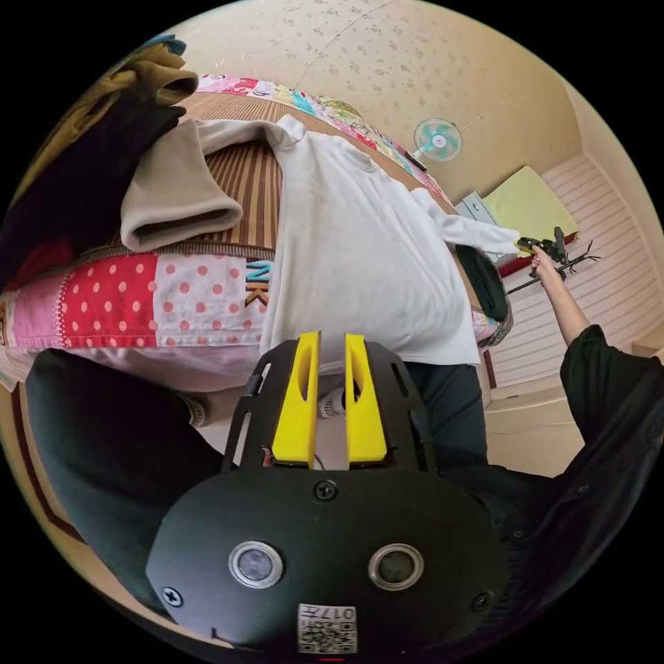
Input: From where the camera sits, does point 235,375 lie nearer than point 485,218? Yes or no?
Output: yes
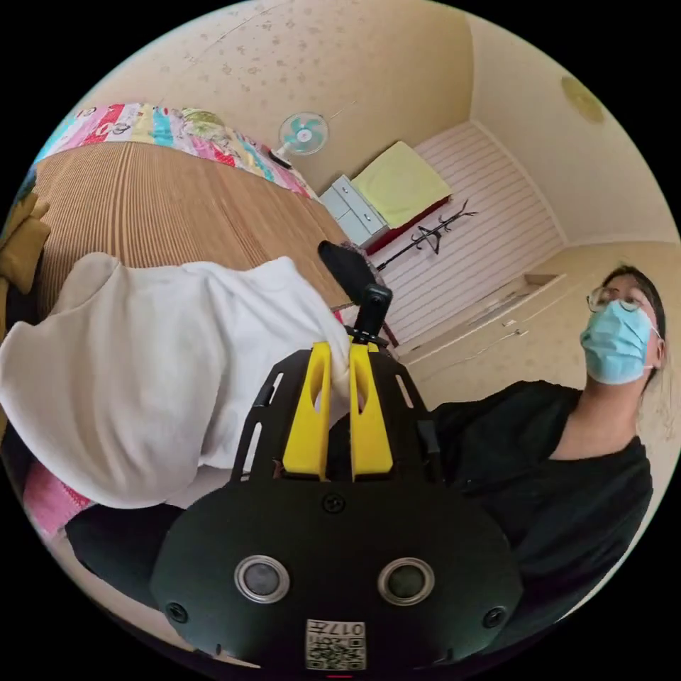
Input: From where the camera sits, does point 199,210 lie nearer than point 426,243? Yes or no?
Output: yes
